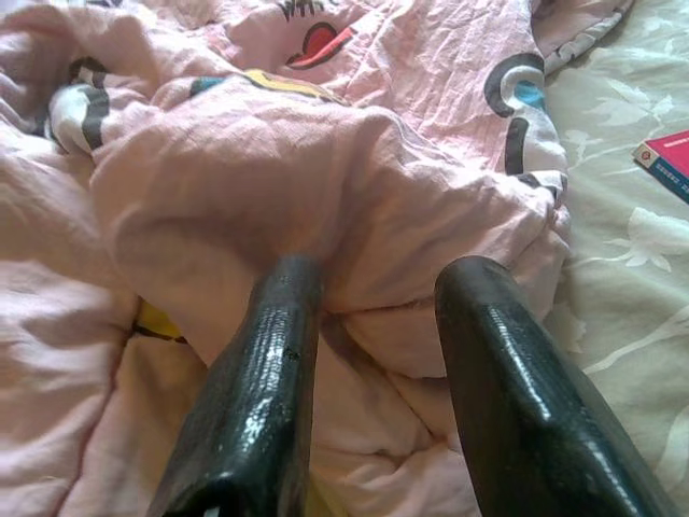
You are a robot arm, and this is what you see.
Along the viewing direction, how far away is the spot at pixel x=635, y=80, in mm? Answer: ~344 millimetres.
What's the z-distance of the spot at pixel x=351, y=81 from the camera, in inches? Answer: ~11.9 inches.
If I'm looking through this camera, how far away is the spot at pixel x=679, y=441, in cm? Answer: ~18.7 centimetres.
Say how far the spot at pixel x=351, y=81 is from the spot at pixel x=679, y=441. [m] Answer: ~0.275 metres.
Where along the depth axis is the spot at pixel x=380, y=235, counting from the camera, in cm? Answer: ~16.4 centimetres.
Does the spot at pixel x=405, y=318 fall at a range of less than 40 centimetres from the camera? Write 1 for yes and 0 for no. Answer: 1
